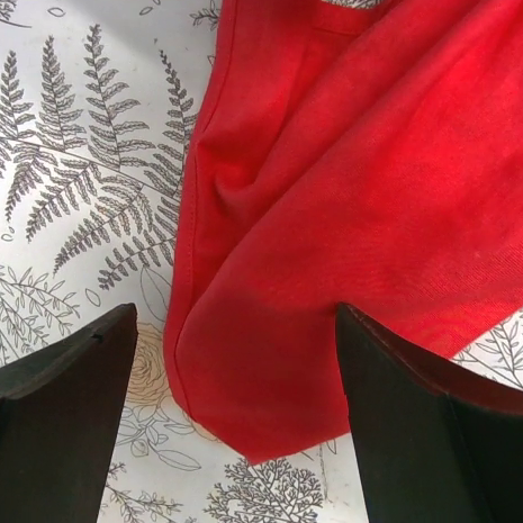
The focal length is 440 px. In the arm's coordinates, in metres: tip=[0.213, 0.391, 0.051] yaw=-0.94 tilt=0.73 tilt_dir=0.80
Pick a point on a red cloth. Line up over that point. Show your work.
Red cloth: at (394, 158)
Spot straight below the gripper: (238, 308)
Gap right in the image ≈ 0.050 m
Gap up in the image ≈ 0.051 m
Image right, in the arm's axes = (cos(yaw), sin(yaw)) = (cos(-0.94), sin(-0.94)) = (0.590, -0.808)
Image up, in the arm's axes = (-sin(yaw), cos(yaw)) = (0.808, 0.590)
Move = gap right * image right + gap up * image up = 0.050 * (0.590, -0.808) + 0.051 * (0.808, 0.590) = (0.071, -0.010) m
Target = tip + move = (0.213, 0.391) + (0.071, -0.010) = (0.284, 0.381) m
Distance to move = sqrt(0.071^2 + (-0.010)^2) = 0.072 m
Already lined up (within 0.02 m)? 0.072 >= 0.02, so no
